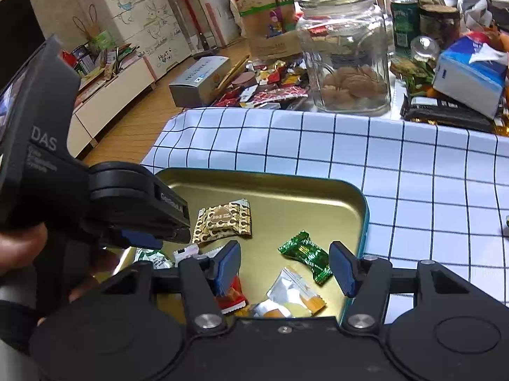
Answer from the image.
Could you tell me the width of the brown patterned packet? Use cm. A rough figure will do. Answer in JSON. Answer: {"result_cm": 4}
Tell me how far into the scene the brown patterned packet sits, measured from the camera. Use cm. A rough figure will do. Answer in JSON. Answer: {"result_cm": 28}
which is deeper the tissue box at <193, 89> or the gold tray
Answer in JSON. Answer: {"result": "tissue box"}
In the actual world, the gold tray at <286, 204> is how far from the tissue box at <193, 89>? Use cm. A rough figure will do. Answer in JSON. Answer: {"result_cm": 31}
